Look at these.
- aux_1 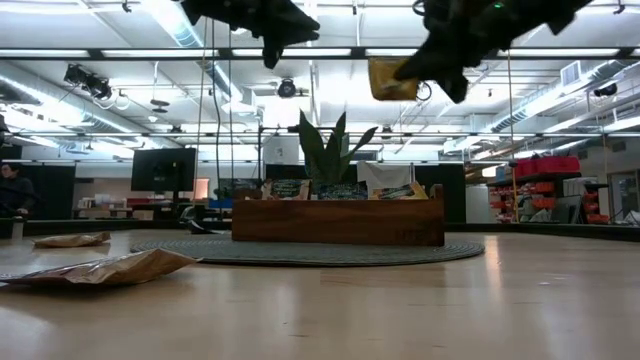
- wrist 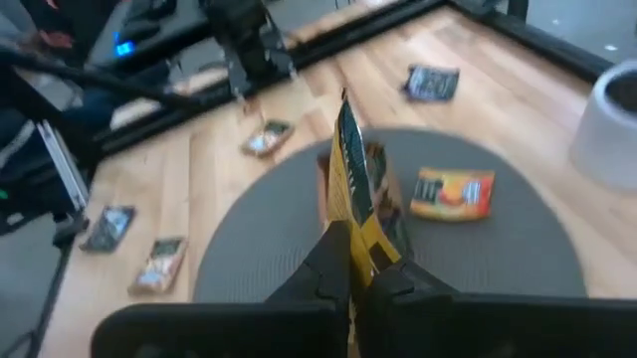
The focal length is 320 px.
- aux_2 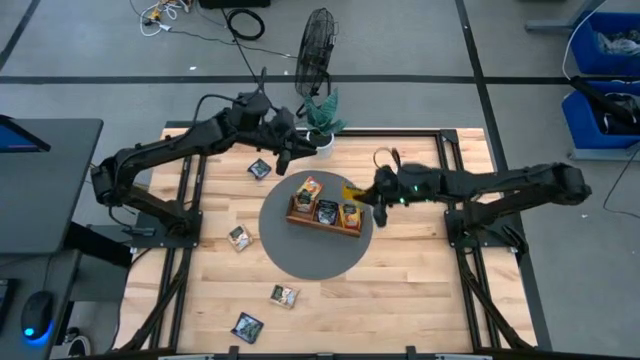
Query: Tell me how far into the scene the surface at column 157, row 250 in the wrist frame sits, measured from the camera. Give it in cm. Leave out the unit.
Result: 41.8
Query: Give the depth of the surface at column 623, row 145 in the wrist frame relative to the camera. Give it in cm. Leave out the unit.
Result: 26.4
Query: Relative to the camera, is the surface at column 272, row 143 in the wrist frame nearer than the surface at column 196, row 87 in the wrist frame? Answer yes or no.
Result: Yes.
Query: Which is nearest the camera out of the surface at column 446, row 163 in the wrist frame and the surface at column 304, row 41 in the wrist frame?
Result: surface at column 446, row 163 in the wrist frame
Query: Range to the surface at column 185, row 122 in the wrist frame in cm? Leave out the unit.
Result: 61.4
